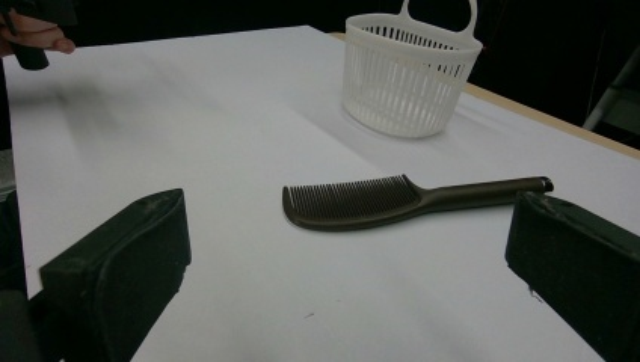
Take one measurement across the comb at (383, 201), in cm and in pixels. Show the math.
Real size ≈ 21.7 cm
Opposite edges: (285, 212), (553, 184)
Size in pixels = √((553 - 285)² + (212 - 184)²) = 269 px
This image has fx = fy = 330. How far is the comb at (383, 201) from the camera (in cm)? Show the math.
Depth = focal length × real size / size in pixels = 330 × 21.7 / 269 = 26.6 cm
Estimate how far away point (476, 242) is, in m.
0.234
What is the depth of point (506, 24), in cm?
164.0
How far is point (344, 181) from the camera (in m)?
0.280
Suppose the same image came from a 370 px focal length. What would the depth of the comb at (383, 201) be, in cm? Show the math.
Depth = focal length × real size / size in pixels = 370 × 21.7 / 269 = 29.8 cm
